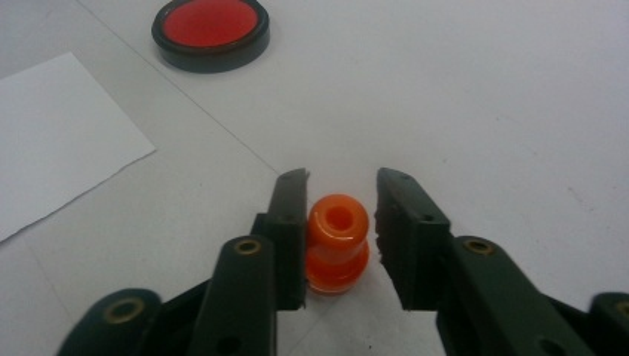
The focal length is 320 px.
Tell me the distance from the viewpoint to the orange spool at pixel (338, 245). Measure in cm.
Somewhere near 8.4 cm.
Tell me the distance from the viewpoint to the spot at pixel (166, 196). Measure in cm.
Somewhere near 13.9 cm.
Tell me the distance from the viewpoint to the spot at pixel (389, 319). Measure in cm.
Somewhere near 11.3 cm.
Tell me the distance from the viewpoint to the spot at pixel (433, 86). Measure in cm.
Somewhere near 18.2 cm.
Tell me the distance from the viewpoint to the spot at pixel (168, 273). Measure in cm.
Somewhere near 12.1 cm.
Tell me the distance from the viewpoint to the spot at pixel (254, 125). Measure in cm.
Somewhere near 16.3 cm.
